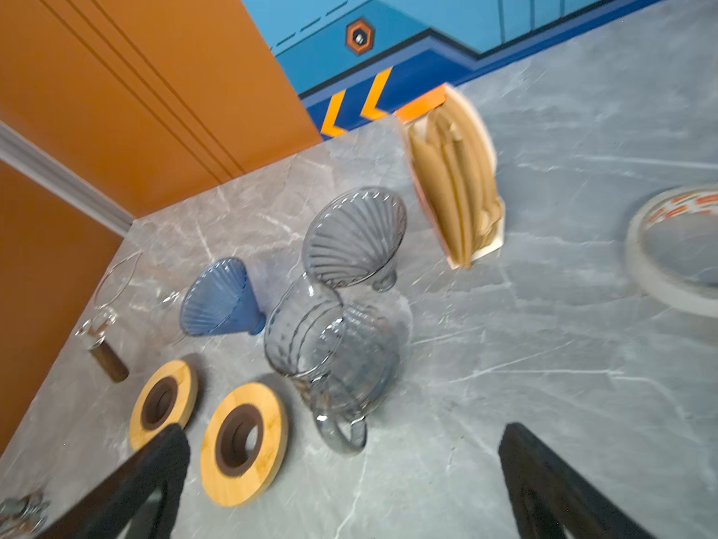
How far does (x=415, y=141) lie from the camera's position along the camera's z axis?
0.287 metres

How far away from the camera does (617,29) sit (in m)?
0.390

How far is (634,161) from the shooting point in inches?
11.76

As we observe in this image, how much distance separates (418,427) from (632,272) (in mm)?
206

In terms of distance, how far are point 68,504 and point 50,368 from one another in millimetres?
357

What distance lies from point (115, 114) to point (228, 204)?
0.268m

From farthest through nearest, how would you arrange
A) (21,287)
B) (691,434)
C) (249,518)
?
1. (21,287)
2. (249,518)
3. (691,434)

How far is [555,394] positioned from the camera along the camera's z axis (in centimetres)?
23.9

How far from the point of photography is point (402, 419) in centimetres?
27.6

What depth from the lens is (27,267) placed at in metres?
0.625

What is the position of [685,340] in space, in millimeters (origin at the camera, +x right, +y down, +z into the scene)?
(225, 45, 223)

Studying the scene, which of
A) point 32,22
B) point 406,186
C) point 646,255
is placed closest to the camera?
point 646,255

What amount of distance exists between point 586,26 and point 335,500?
61.8 centimetres

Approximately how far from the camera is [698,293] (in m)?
0.215

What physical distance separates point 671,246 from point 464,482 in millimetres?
235

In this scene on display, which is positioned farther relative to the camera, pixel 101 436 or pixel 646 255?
pixel 101 436

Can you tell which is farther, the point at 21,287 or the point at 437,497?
the point at 21,287

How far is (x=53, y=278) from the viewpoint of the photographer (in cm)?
65.8

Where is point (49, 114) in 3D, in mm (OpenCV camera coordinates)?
(-613, -288, 585)

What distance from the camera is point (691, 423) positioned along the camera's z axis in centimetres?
20.4

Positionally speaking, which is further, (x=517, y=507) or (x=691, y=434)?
(x=691, y=434)

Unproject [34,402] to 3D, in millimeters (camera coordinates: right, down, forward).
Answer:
(-608, 232, 565)

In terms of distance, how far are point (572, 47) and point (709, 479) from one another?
1.469 ft
